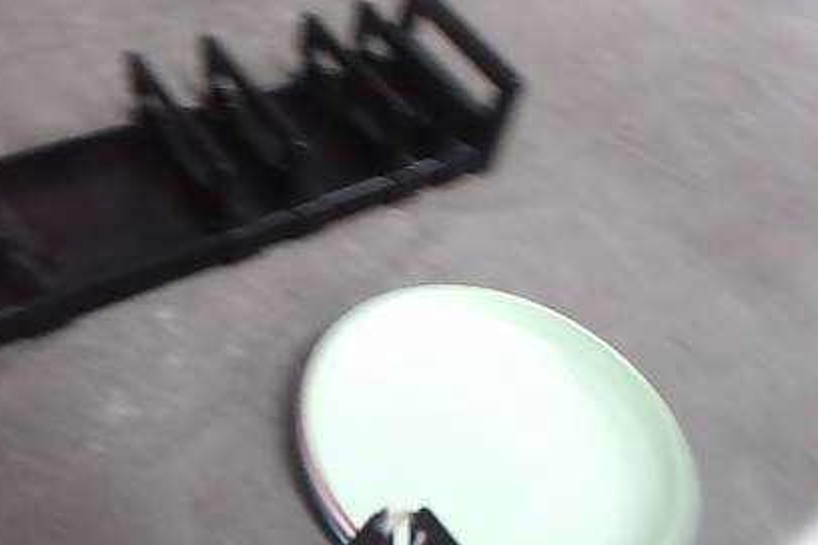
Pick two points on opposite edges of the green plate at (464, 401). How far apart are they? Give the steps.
Actual span ≈ 22.0 cm
Opposite edges: (310, 361), (692, 537)
Span in pixels = √((692 − 310)² + (537 − 361)²) = 421 px
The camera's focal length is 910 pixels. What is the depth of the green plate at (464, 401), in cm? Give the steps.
Distance from the camera = focal length × actual span / span in pixels = 910 × 22.0 / 421 = 47.6 cm
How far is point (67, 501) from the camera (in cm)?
43.3
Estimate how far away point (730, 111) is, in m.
0.768
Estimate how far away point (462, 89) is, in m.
0.601
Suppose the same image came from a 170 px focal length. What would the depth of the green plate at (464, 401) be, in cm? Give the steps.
Distance from the camera = focal length × actual span / span in pixels = 170 × 22.0 / 421 = 8.9 cm
